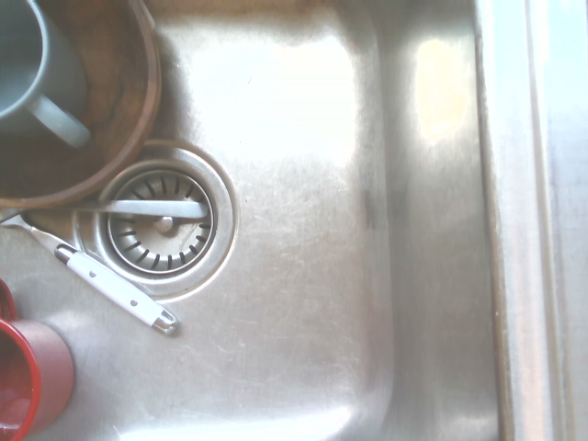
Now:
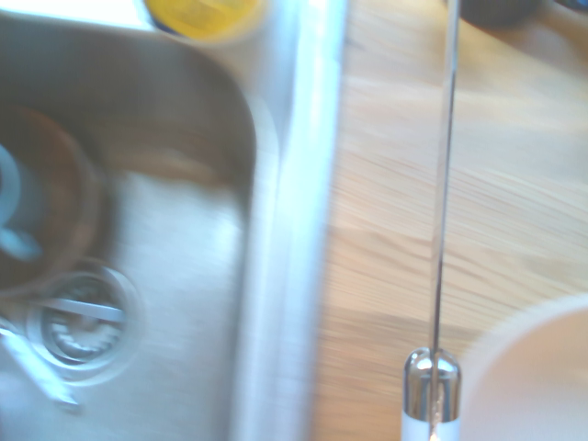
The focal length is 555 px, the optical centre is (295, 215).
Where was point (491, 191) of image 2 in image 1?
out of view
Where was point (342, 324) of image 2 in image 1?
out of view
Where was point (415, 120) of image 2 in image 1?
out of view
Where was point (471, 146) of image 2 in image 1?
out of view
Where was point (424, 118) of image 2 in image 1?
out of view
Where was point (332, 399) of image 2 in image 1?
out of view
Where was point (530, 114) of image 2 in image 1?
out of view
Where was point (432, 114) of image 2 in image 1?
out of view
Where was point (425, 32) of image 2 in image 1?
out of view
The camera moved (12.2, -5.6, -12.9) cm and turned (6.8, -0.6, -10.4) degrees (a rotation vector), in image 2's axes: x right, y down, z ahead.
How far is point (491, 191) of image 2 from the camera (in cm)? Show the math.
In image 1: out of view, so can't triangulate
Depth by eye ≈ 34.2 cm
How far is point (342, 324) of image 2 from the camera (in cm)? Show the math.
In image 1: out of view, so can't triangulate
Depth by eye ≈ 33.1 cm
